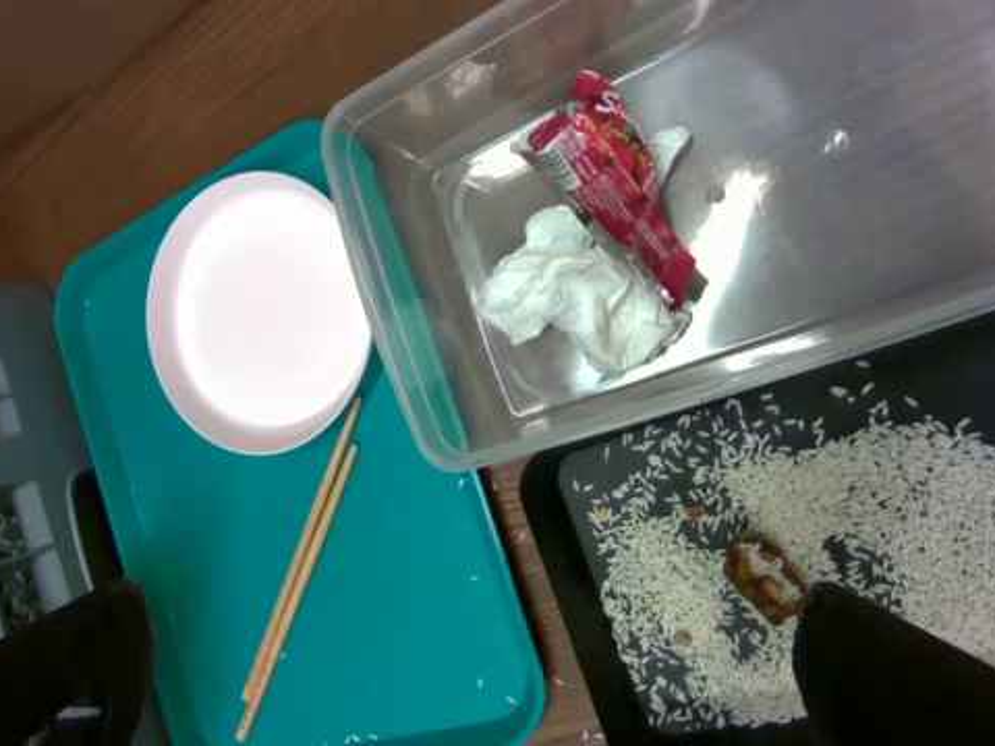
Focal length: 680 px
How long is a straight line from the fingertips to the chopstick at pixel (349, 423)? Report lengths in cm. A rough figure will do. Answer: About 35 cm straight-line.
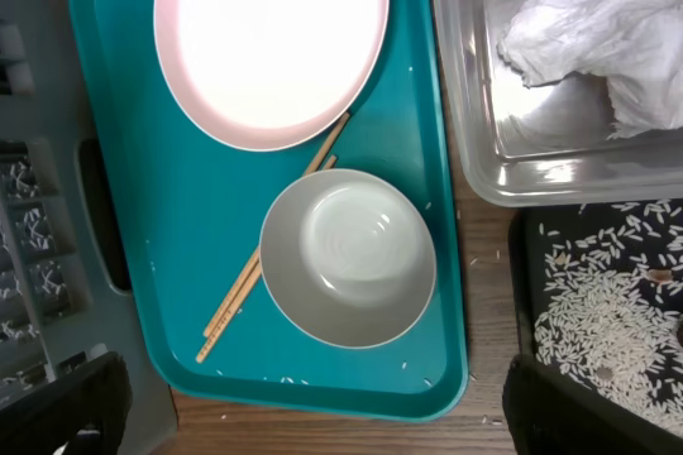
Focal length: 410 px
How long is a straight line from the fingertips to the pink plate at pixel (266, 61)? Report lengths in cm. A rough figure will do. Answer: About 27 cm straight-line.
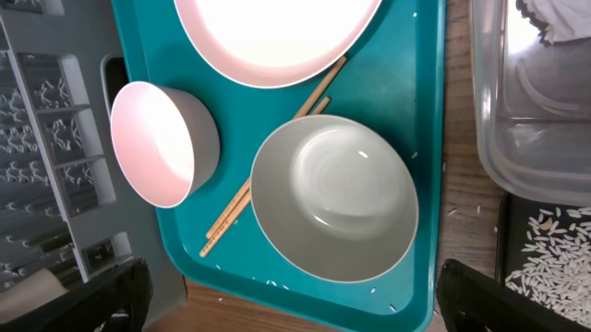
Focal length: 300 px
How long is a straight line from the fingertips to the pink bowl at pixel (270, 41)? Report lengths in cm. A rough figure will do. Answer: About 20 cm straight-line.
